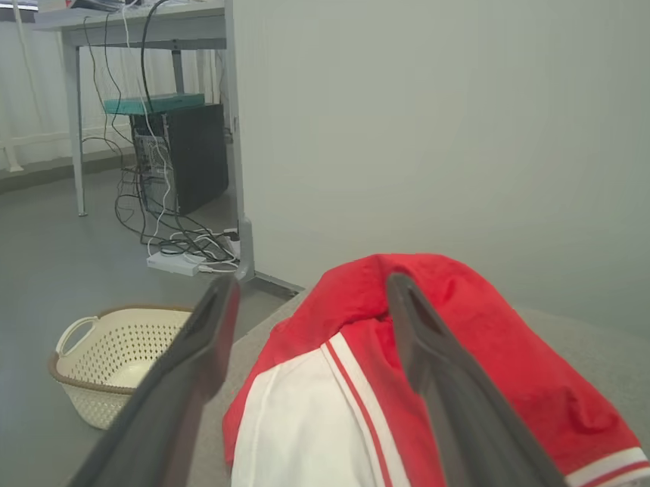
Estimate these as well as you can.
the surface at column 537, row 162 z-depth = 24.4 inches.
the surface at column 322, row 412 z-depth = 8.6 inches.
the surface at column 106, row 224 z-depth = 56.0 inches.
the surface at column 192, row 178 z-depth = 61.1 inches.
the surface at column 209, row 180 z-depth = 65.5 inches.
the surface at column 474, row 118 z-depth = 25.4 inches.
